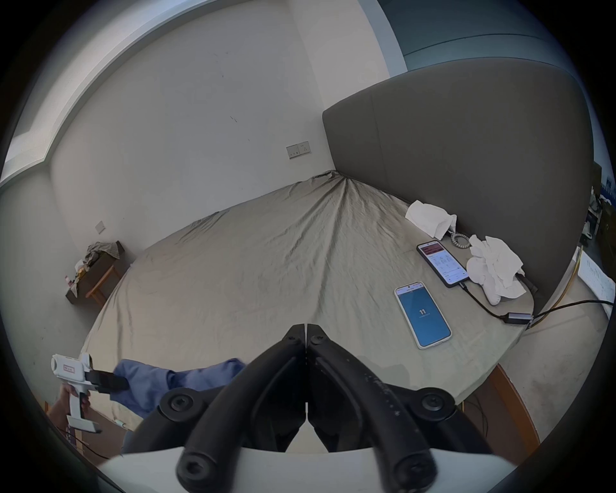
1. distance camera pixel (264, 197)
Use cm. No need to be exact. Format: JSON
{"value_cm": 129}
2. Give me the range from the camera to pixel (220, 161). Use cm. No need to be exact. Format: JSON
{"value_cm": 119}
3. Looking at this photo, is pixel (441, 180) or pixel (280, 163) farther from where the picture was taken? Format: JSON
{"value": "pixel (280, 163)"}
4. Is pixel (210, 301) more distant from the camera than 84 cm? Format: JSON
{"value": false}
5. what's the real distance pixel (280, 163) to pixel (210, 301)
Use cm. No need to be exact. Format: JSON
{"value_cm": 115}
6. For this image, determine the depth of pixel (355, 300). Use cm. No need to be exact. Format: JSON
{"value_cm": 38}
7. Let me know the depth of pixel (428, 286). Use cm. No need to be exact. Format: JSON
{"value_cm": 35}
